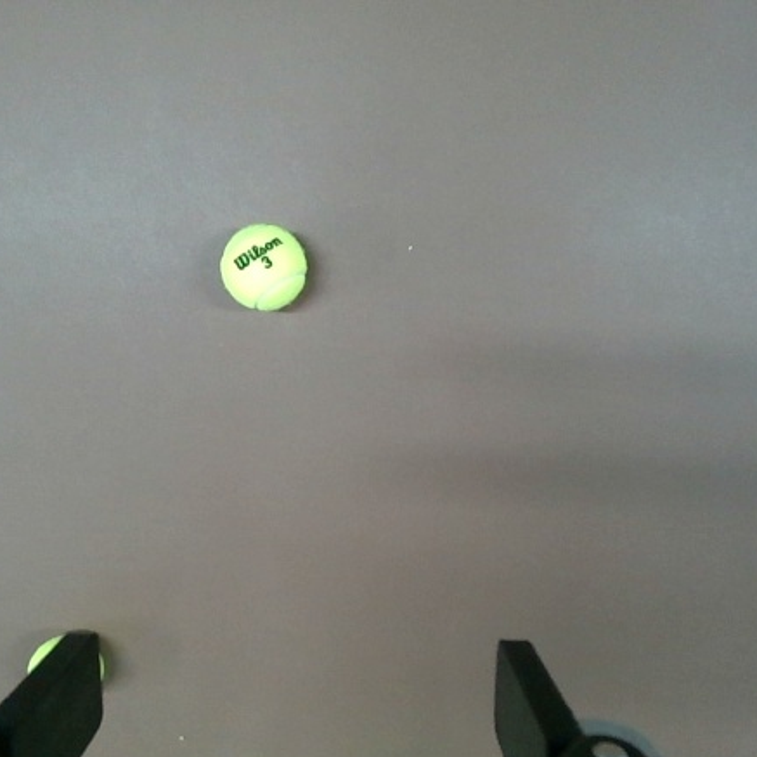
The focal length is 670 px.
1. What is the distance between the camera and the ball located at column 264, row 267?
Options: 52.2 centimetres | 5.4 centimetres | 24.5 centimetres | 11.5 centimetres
52.2 centimetres
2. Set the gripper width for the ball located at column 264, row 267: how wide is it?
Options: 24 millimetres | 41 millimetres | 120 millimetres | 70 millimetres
70 millimetres
